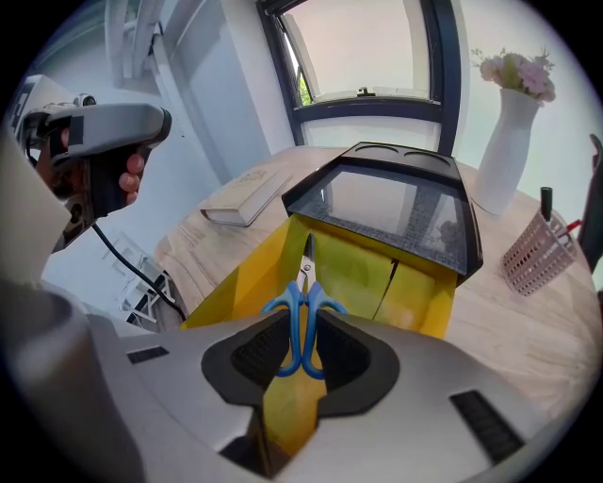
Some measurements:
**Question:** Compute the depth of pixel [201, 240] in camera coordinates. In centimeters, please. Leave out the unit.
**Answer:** 29

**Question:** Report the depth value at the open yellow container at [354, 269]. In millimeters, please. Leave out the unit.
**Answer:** 163

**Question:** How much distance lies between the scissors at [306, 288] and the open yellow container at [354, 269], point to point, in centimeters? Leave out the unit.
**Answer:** 7

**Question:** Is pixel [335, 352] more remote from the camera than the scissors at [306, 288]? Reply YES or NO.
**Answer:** NO.

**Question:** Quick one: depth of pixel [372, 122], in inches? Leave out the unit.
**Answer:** 24

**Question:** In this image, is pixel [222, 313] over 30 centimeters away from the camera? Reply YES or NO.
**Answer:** NO.

